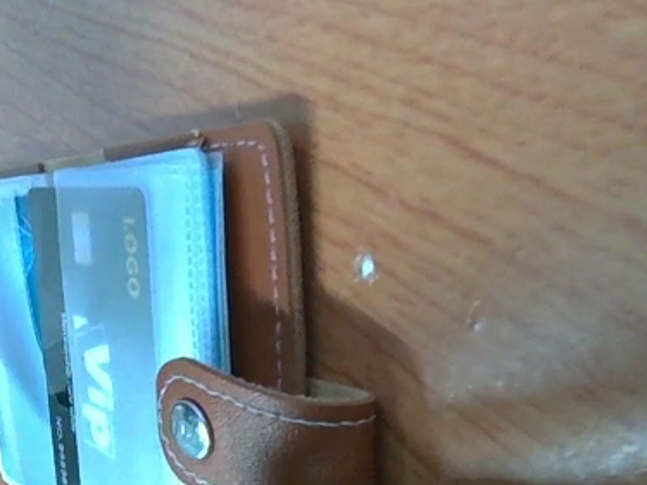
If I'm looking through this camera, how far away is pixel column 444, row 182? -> approx. 86 mm
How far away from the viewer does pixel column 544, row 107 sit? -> approx. 76 mm
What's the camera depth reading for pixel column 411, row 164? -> approx. 90 mm
